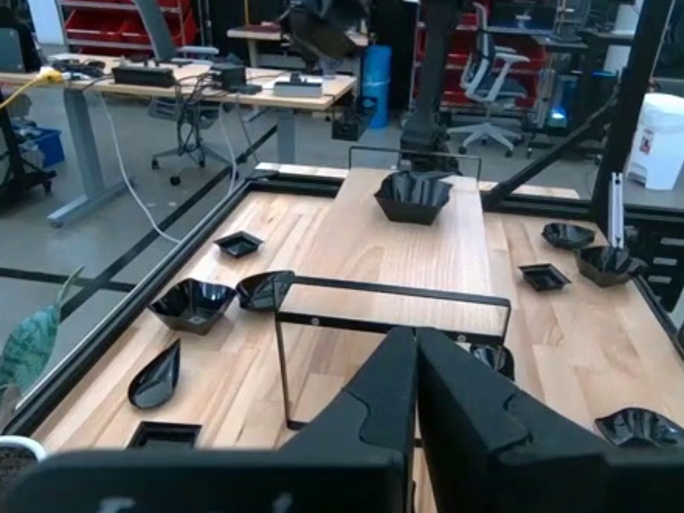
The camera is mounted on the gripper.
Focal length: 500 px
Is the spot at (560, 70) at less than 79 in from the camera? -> No
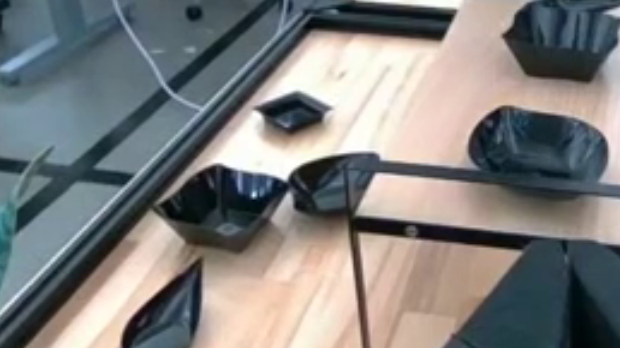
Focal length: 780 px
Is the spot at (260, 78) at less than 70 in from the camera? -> Yes
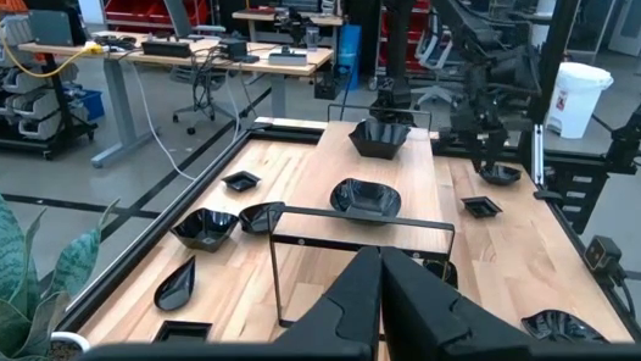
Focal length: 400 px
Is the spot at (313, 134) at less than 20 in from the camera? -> No
